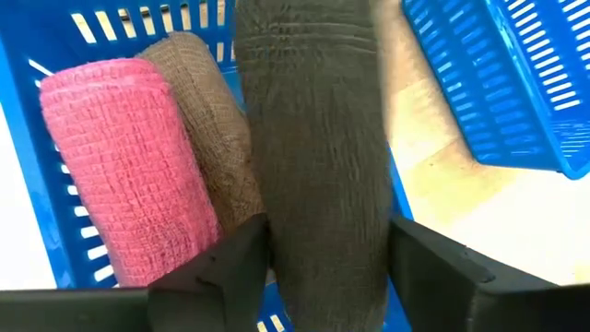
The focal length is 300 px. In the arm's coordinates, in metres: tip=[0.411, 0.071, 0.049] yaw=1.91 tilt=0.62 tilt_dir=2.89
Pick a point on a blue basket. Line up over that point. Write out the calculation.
Blue basket: at (507, 46)
Going straight down, the gripper lands at: (325, 221)
Error right in the picture ≈ 0.093 m
Error up in the picture ≈ 0.082 m
Picture right, in the arm's axes = (cos(yaw), sin(yaw)) = (cos(1.91), sin(1.91)) = (-0.333, 0.943)
Picture up, in the arm's axes = (-sin(yaw), cos(yaw)) = (-0.943, -0.333)
Move = error right × picture right + error up × picture up = 0.093 × (-0.333, 0.943) + 0.082 × (-0.943, -0.333) = (-0.108, 0.060) m
Goal = tip + move = (0.411, 0.071) + (-0.108, 0.060) = (0.303, 0.131) m
Length of the move = √((-0.108)² + 0.060²) = 0.124 m
Lined up before the move (within 0.02 m)? 0.124 ≥ 0.02, so no
